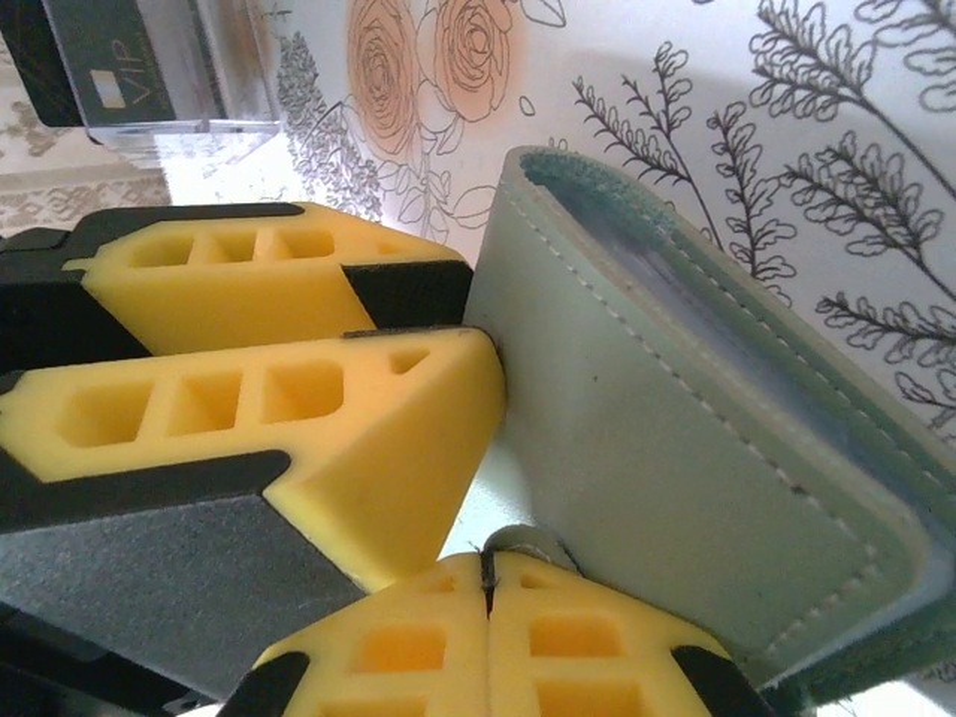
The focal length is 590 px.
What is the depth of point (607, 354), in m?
0.067
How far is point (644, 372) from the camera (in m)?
0.063
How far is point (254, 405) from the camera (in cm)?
7.1
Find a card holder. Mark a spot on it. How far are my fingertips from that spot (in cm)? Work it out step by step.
Where the fingertips would meet: pixel (489, 580), depth ≈ 9.3 cm
Card holder: pixel (725, 474), depth ≈ 5.7 cm
Forward = object depth − fingertip depth = 5.7 − 9.3 = -3.6 cm
Right of the fingertips ≈ 2.3 cm
Down from the fingertips ≈ -2.4 cm
Total distance = √(forward² + right² + down²) = √((-3.6)² + 2.3² + (-2.4)²) = 4.9 cm
